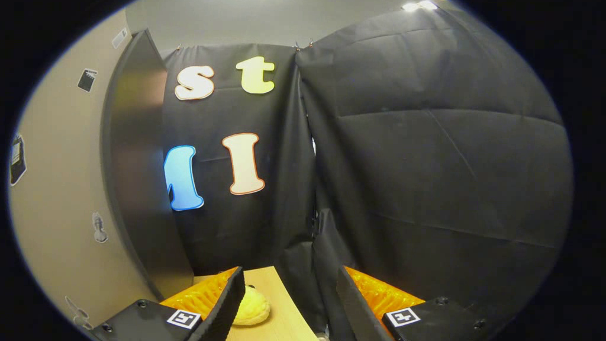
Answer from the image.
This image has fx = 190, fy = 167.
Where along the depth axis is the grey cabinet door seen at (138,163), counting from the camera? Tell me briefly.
About 0.294 meters from the camera.

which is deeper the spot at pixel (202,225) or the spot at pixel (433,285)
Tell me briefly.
That's the spot at pixel (202,225).

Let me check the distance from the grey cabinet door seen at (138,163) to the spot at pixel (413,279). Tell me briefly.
0.864 meters

